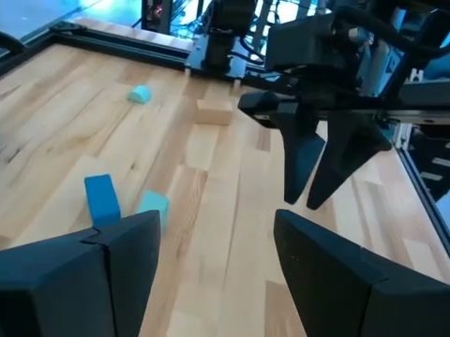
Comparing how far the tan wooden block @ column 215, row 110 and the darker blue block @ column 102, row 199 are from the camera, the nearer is the darker blue block.
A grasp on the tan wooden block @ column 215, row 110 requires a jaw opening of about 1.6 inches.
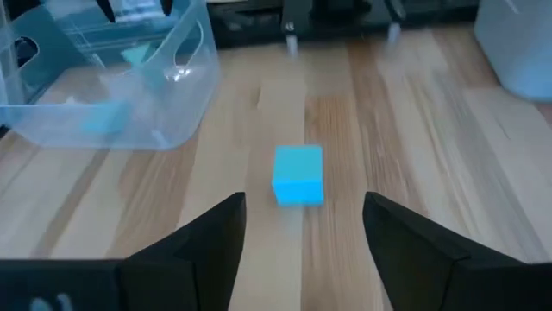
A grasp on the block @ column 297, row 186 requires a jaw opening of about 1.2 inches.
